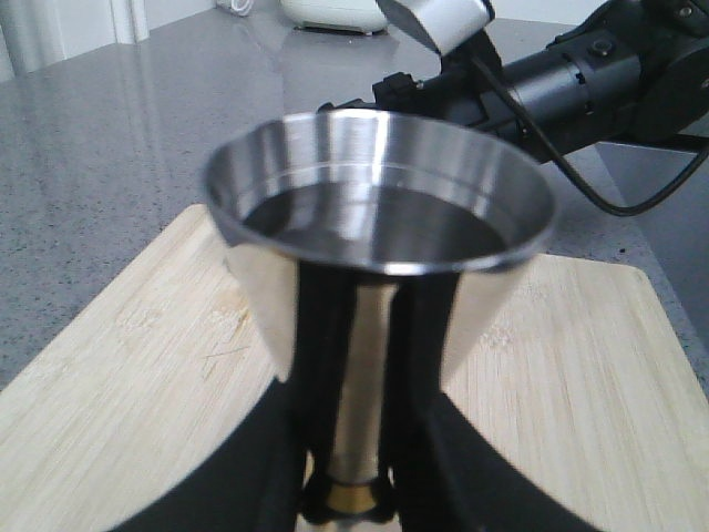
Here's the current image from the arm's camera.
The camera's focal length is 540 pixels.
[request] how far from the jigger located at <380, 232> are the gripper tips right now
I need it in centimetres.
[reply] About 4.1 centimetres.
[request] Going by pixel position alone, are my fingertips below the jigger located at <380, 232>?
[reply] Yes.
